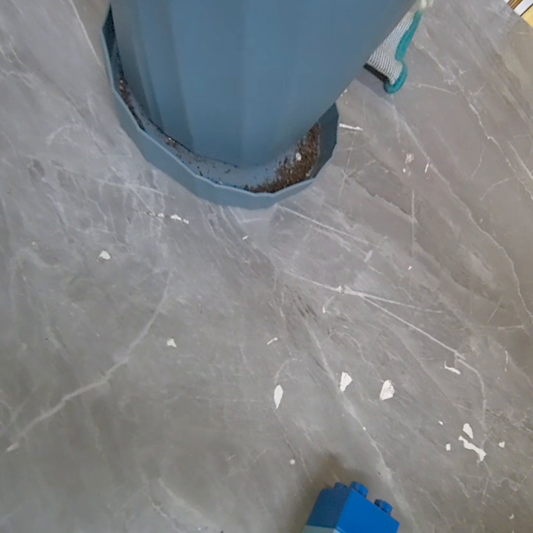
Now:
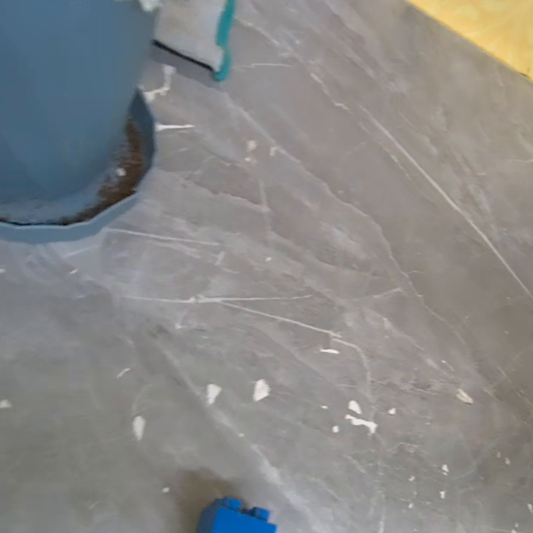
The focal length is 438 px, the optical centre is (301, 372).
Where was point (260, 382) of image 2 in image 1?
[387, 383]
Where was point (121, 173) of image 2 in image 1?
[298, 158]
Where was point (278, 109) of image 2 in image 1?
[437, 130]
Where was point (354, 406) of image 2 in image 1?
[467, 429]
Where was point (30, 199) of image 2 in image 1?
[224, 163]
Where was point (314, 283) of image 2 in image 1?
[447, 300]
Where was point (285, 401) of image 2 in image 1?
[407, 407]
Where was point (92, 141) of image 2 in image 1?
[302, 120]
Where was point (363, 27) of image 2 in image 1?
[520, 71]
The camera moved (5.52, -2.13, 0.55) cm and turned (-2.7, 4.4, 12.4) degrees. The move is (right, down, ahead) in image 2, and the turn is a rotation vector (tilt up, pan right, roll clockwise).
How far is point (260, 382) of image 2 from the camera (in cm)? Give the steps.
In image 1: (387, 383)
Lens distortion: small
With the camera's turn undone = (387, 383) rotated by (2.7, -4.4, -12.4) degrees = (351, 348)
Shift in x = 351 - 260 = 91 px
Pixels from centre = 351 - 301 = 50 px
Depth = (focal length * move right - pixels from centre * move ahead) / shift = (438 * 5.52 - 50 * 0.55) / 91 = (2417.76 - 27.5) / 91 = 2390.26 / 91 = 26.3 cm
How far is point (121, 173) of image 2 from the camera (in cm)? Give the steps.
In image 1: (298, 158)
Lens distortion: small, but non-square pixels can throw off triangulation
Estimated depth ~ 25.4 cm
